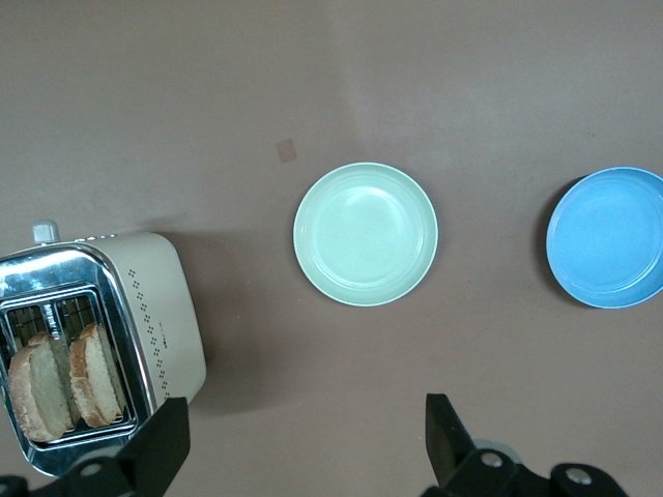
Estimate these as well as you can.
How much left-right adjustment before the fingers are lined up with the bread slice near (99, 399)? Reply in plain English. I need to move sideways to line up with the bread slice near (99, 399), and the move is 22 centimetres to the left.
The mint-green plate near (365, 237) vs the toaster near (118, 282), closer to tool tip? Reply in plain English. Of the mint-green plate near (365, 237) and the toaster near (118, 282), the one with less distance to the fingertips is the toaster.
